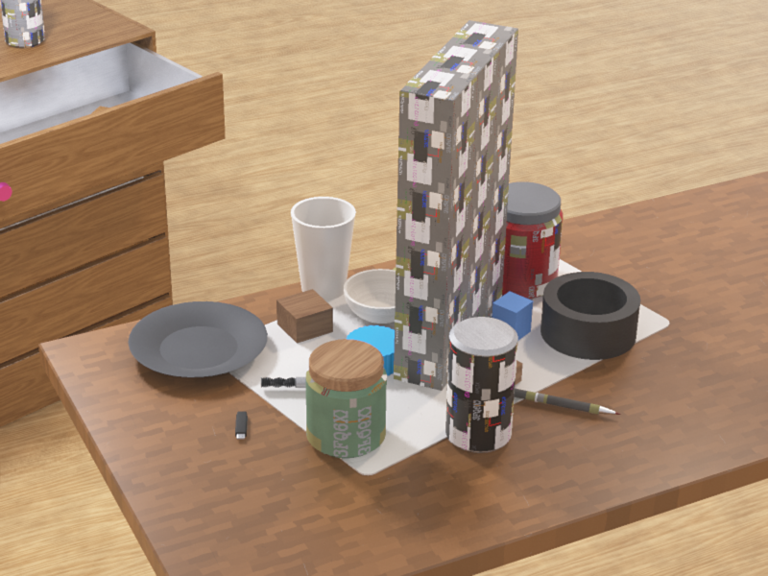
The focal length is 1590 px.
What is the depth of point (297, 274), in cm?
324.5
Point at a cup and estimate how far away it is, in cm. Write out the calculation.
Location: (324, 244)
Edge pixels: (323, 197), (323, 298)
Size in the image = 298 - 197 = 101 px
Real size ≈ 11.4 cm
Depth = focal length * real size / size in the image = 1590 * 11.4 / 101 = 179.5 cm
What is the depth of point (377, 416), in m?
1.540
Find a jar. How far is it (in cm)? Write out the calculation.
Location: (532, 239)
Edge pixels: (529, 299), (537, 184)
Size in the image = sqrt((537 - 529)^2 + (299 - 184)^2) = 115 px
Real size ≈ 13.1 cm
Depth = focal length * real size / size in the image = 1590 * 13.1 / 115 = 181.1 cm
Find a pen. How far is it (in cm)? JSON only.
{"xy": [562, 402], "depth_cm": 162.8}
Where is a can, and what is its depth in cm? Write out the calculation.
Location: (481, 384)
Edge pixels: (476, 452), (485, 317)
Size in the image = sqrt((485 - 476)^2 + (452 - 317)^2) = 135 px
Real size ≈ 13.4 cm
Depth = focal length * real size / size in the image = 1590 * 13.4 / 135 = 157.8 cm
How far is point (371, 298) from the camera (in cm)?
179.7
